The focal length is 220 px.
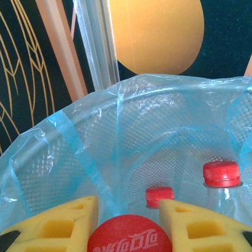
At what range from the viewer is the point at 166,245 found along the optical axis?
64 millimetres

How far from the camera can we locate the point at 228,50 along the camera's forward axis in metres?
0.314

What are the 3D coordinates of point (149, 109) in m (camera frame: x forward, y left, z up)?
(0.157, -0.017, 0.012)

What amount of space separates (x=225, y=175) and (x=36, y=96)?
25.7 centimetres

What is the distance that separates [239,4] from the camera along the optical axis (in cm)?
27.0

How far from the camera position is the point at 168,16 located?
317mm

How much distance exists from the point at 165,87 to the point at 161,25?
21.7cm

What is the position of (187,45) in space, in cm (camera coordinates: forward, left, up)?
(33.5, -9.4, 12.4)

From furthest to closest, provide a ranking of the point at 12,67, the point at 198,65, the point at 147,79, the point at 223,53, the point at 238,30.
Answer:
the point at 198,65 → the point at 223,53 → the point at 238,30 → the point at 12,67 → the point at 147,79

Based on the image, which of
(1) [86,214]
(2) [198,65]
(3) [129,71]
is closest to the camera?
(1) [86,214]

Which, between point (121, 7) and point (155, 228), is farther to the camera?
point (121, 7)

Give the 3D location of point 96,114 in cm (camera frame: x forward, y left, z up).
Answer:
(15.1, 2.1, 0.8)

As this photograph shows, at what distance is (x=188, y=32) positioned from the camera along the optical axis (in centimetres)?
32.1

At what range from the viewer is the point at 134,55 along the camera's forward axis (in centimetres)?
39.0

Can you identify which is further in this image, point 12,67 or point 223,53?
point 223,53

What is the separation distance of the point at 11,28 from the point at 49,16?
0.062 metres

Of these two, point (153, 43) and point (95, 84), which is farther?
point (95, 84)

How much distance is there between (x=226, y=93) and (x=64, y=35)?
259 mm

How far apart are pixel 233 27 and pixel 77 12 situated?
223 mm

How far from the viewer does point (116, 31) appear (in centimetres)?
37.1

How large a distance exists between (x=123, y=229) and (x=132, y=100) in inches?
3.79

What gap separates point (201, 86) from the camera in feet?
0.506

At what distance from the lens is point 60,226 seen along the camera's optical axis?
7.1cm
